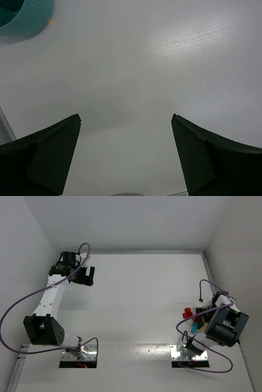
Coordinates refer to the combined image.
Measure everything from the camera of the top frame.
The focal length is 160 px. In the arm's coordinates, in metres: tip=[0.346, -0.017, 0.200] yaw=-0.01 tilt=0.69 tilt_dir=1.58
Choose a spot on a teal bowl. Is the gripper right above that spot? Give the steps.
Teal bowl: pixel (28, 18)
Where the gripper would land: (130, 90)
Gap right in the image ~ -0.151 m
Gap up in the image ~ 0.121 m
Image right, in the arm's axes = (cos(yaw), sin(yaw)) = (cos(-0.01), sin(-0.01)) = (1.000, -0.010)
Image up, in the arm's axes = (-sin(yaw), cos(yaw)) = (0.010, 1.000)
Move = gap right * image right + gap up * image up = -0.151 * (1.000, -0.010) + 0.121 * (0.010, 1.000) = (-0.150, 0.123) m
New position = tip + move = (0.346, -0.017) + (-0.150, 0.123) = (0.196, 0.106) m
Length of the move = sqrt((-0.150)**2 + 0.123**2) = 0.194 m
Lined up (within 0.02 m)? 0.194 >= 0.02, so no
